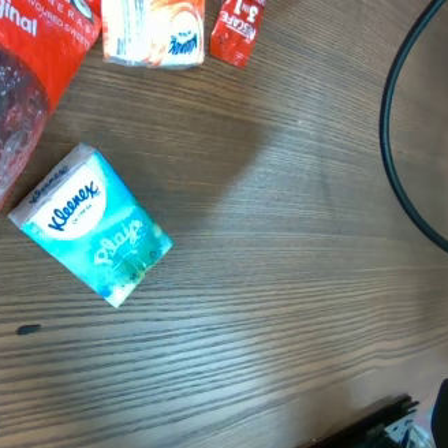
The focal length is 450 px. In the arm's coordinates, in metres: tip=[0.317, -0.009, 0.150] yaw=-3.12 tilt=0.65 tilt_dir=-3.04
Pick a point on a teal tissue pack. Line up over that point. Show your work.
Teal tissue pack: pixel (82, 217)
Where the gripper would land: (18, 218)
Offset right in the image ≈ 0.026 m
Offset up in the image ≈ -0.003 m
Image right, in the arm's axes = (cos(yaw), sin(yaw)) = (cos(-3.12), sin(-3.12)) = (-1.000, -0.022)
Image up, in the arm's axes = (-sin(yaw), cos(yaw)) = (0.022, -1.000)
Move = offset right × image right + offset up × image up = 0.026 × (-1.000, -0.022) + (-0.003) × (0.022, -1.000) = (-0.026, 0.002) m
Target = tip + move = (0.317, -0.009) + (-0.026, 0.002) = (0.291, -0.007) m
Distance to move = √((-0.026)² + 0.002²) = 0.026 m
Already lined up (within 0.02 m)? 0.026 ≥ 0.02, so no
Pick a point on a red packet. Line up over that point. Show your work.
Red packet: pixel (234, 34)
Where the gripper would land: (18, 218)
Offset right in the image ≈ 0.139 m
Offset up in the image ≈ 0.081 m
Image right, in the arm's axes = (cos(yaw), sin(yaw)) = (cos(-3.12), sin(-3.12)) = (-1.000, -0.022)
Image up, in the arm's axes = (-sin(yaw), cos(yaw)) = (0.022, -1.000)
Move = offset right × image right + offset up × image up = 0.139 × (-1.000, -0.022) + 0.081 × (0.022, -1.000) = (-0.137, -0.084) m
Target = tip + move = (0.317, -0.009) + (-0.137, -0.084) = (0.180, -0.093) m
Distance to move = √((-0.137)² + (-0.084)²) = 0.161 m
Already lined up (within 0.02 m)? 0.161 ≥ 0.02, so no
